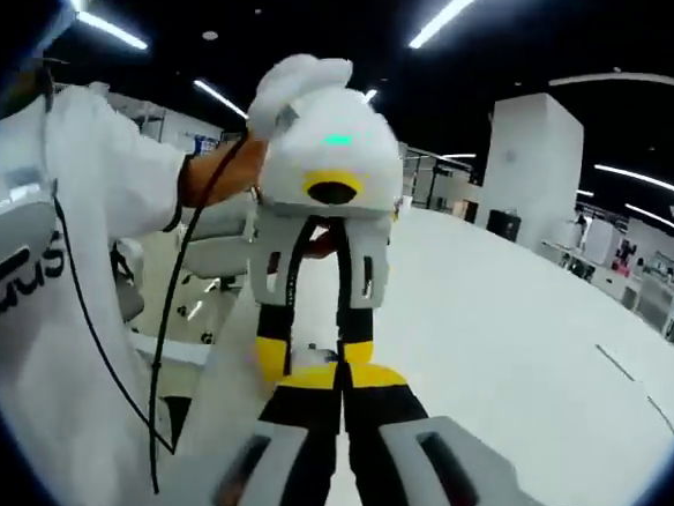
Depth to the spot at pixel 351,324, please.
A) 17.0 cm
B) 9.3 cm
A

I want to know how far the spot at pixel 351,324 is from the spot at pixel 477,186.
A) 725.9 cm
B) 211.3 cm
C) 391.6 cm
C

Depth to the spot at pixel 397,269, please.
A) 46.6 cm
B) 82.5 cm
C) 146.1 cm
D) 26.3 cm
A

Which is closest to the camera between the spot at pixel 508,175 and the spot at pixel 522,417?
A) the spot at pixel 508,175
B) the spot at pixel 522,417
B

